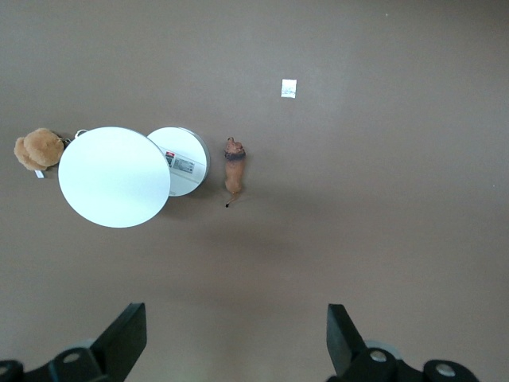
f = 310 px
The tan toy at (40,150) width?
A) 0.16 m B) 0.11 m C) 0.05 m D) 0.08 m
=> D
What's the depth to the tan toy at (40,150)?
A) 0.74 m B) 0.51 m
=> B
